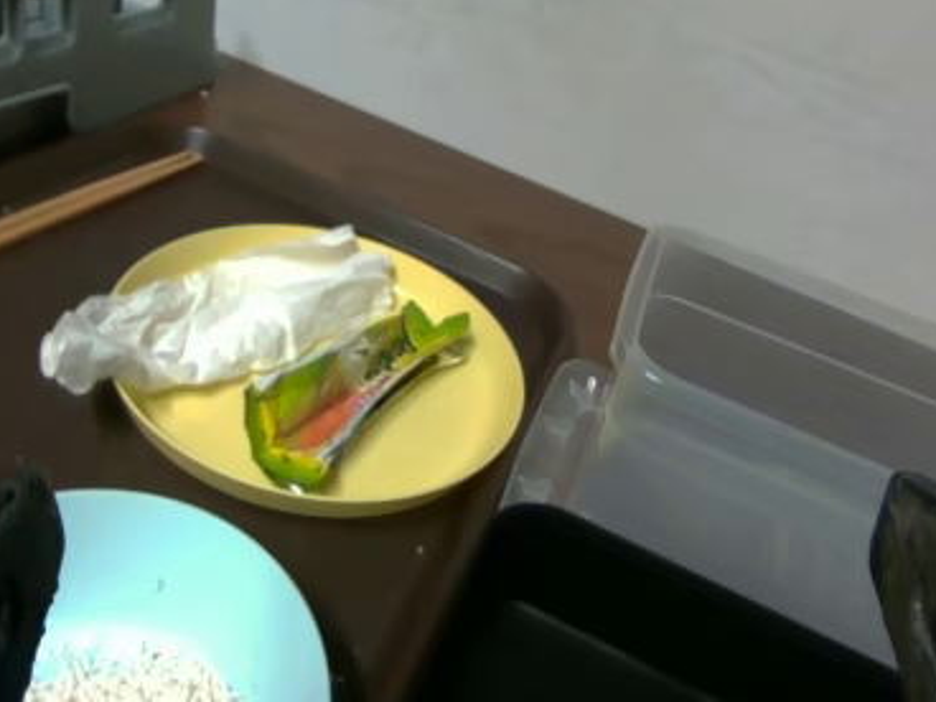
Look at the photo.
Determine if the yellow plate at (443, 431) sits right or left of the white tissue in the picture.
right
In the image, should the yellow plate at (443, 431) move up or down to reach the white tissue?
up
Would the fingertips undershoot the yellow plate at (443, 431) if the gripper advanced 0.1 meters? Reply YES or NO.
YES
